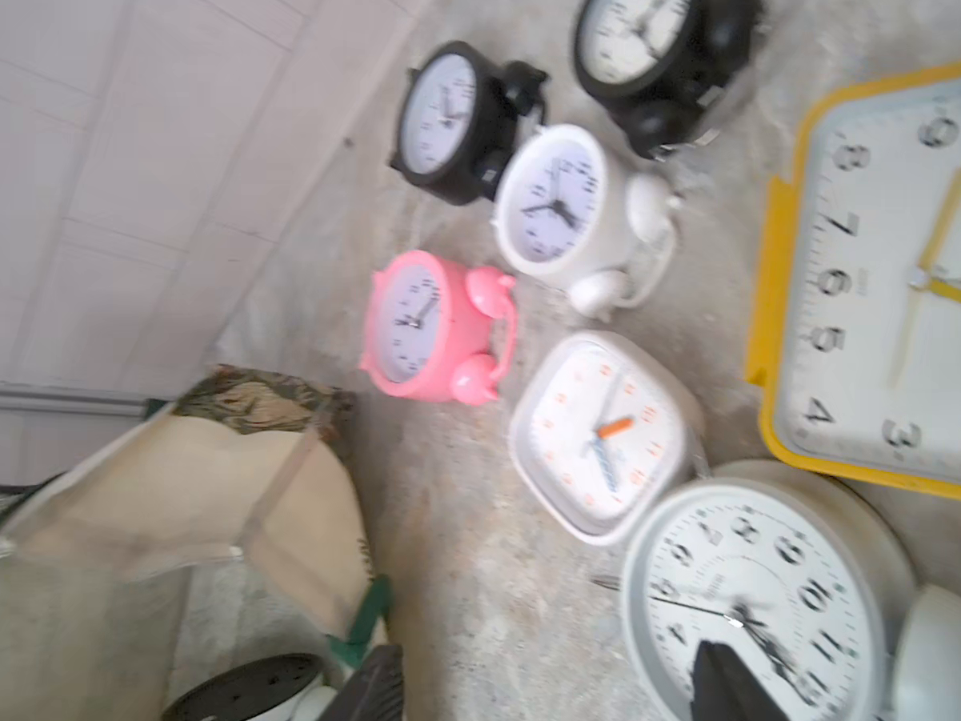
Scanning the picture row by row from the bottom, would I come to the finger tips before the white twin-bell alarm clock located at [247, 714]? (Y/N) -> N
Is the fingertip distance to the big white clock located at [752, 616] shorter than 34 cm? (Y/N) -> Y
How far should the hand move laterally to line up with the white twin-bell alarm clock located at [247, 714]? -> left 22.7 cm
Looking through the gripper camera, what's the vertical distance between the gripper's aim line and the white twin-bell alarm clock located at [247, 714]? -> down 30.9 cm
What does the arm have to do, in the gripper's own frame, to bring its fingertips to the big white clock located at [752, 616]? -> right 7.9 cm, down 9.9 cm, forward 8.9 cm
